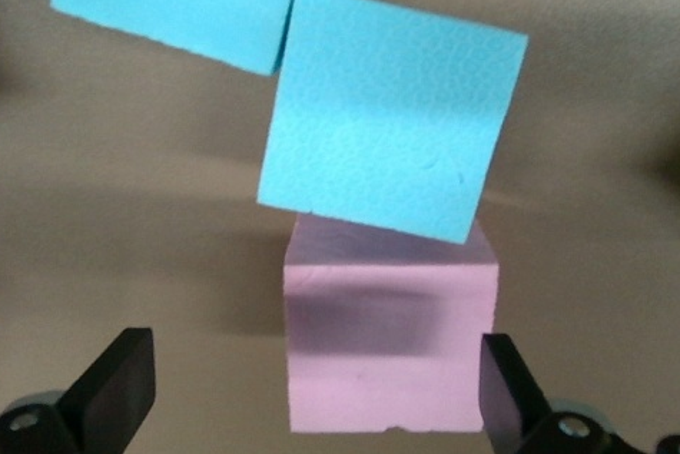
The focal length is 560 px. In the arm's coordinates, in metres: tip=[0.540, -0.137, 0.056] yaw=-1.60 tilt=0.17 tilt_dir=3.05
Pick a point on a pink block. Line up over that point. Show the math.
Pink block: pixel (391, 310)
Spot straight below the gripper: (318, 354)
Error right in the image ~ 0.023 m
Error up in the image ~ 0.016 m
Image right, in the arm's axes = (cos(yaw), sin(yaw)) = (cos(-1.60), sin(-1.60)) = (-0.029, -1.000)
Image up, in the arm's axes = (-sin(yaw), cos(yaw)) = (1.000, -0.029)
Move = error right * image right + error up * image up = 0.023 * (-0.029, -1.000) + 0.016 * (1.000, -0.029) = (0.015, -0.023) m
New position = tip + move = (0.540, -0.137) + (0.015, -0.023) = (0.555, -0.160) m
Length of the move = sqrt(0.015**2 + (-0.023)**2) = 0.027 m
Lined up before moving (within 0.02 m)? 0.027 >= 0.02, so no
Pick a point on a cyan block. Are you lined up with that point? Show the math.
Cyan block: pixel (394, 99)
Spot straight below the gripper: (318, 354)
Error right in the image ~ 0.023 m
Error up in the image ~ 0.079 m
Image right, in the arm's axes = (cos(yaw), sin(yaw)) = (cos(-1.60), sin(-1.60)) = (-0.029, -1.000)
Image up, in the arm's axes = (-sin(yaw), cos(yaw)) = (1.000, -0.029)
Move = error right * image right + error up * image up = 0.023 * (-0.029, -1.000) + 0.079 * (1.000, -0.029) = (0.078, -0.025) m
New position = tip + move = (0.540, -0.137) + (0.078, -0.025) = (0.618, -0.162) m
Length of the move = sqrt(0.078**2 + (-0.025)**2) = 0.082 m
Lined up (within 0.02 m)? 0.082 >= 0.02, so no
